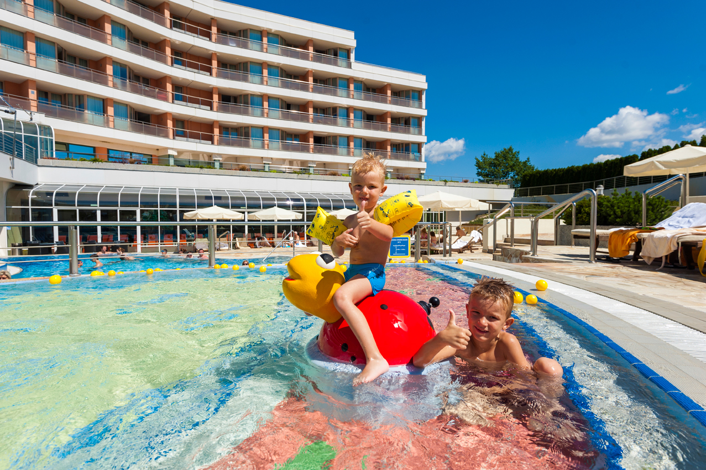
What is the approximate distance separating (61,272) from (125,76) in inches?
862

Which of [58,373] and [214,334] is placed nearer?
[58,373]

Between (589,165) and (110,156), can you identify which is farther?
(589,165)

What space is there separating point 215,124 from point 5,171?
17.2 metres

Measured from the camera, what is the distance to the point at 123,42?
2672 cm

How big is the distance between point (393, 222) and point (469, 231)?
21.4 m

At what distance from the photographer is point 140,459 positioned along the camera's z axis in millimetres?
1891

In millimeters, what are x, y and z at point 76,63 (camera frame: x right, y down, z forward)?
(-18229, -11261, 25656)

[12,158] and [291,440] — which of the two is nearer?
[291,440]

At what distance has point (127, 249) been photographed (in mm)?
17859

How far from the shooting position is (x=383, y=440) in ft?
6.66

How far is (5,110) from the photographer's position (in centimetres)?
1759

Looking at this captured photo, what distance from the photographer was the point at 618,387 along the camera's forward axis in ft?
8.14

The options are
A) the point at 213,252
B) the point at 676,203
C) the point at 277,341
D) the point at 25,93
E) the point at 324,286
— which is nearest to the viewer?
the point at 324,286

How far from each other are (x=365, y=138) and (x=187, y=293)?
111ft

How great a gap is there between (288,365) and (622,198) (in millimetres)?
13989

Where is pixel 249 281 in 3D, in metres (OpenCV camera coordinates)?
(-2.01, 0.90, 7.53)

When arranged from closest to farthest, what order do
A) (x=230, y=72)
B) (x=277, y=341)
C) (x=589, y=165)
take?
(x=277, y=341) → (x=230, y=72) → (x=589, y=165)

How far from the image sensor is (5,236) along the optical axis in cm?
1647

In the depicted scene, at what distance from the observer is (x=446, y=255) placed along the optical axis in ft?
39.8

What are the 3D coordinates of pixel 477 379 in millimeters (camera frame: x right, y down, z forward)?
(847, 984, 2654)

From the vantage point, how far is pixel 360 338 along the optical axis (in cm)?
256

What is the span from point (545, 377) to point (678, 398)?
700mm
